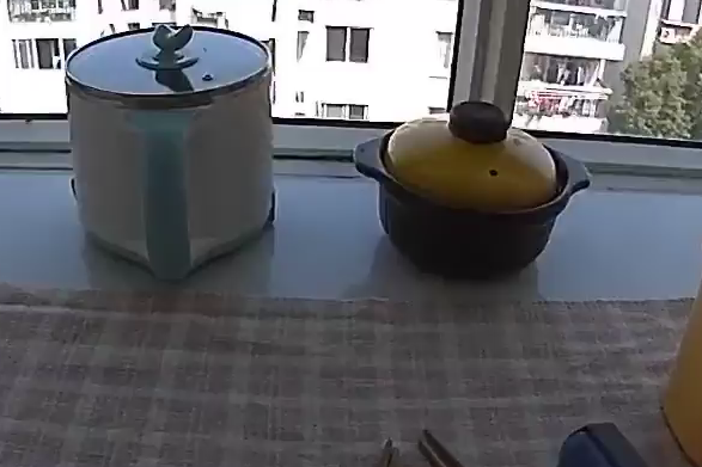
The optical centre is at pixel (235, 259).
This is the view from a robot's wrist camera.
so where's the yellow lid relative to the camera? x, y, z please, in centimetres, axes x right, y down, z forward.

(17.5, -4.5, 55.3)

